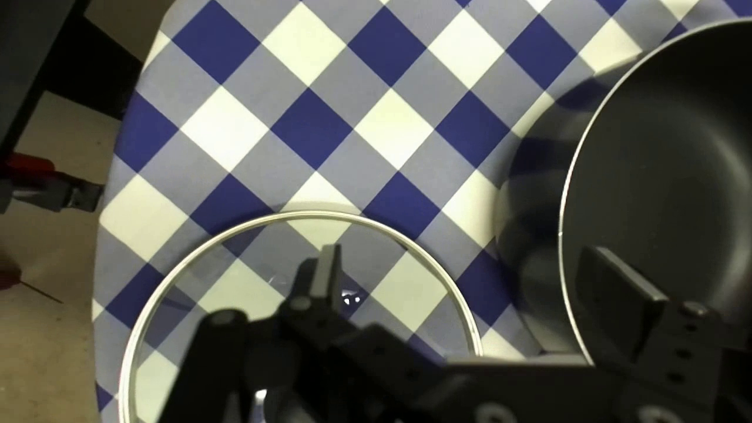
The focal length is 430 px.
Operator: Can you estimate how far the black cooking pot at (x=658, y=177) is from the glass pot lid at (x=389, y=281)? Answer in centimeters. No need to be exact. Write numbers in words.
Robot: twenty-three centimetres
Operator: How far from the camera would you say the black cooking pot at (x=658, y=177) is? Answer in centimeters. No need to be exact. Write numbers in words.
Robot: thirty-four centimetres
